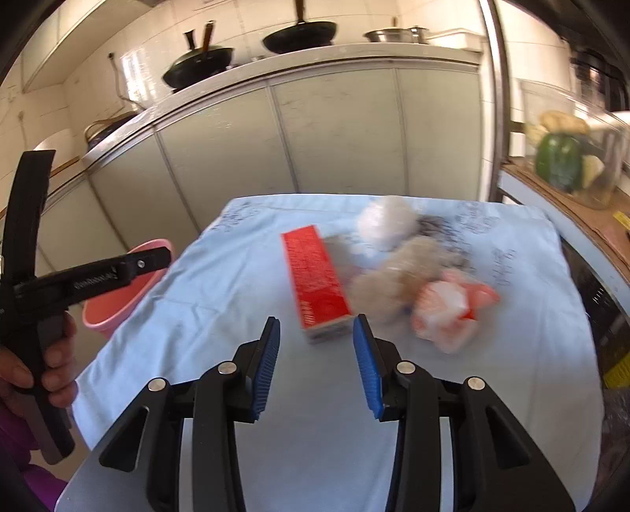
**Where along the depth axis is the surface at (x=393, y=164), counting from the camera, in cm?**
77.7 cm.

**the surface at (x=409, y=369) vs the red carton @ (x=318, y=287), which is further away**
The red carton @ (x=318, y=287).

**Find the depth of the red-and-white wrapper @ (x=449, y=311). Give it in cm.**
14.1 cm.

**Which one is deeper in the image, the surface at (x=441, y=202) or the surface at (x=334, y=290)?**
The surface at (x=441, y=202).

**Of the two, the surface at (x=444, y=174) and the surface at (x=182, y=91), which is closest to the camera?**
The surface at (x=182, y=91).

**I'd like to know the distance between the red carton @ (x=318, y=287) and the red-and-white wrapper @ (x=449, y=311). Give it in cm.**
11.1 cm.

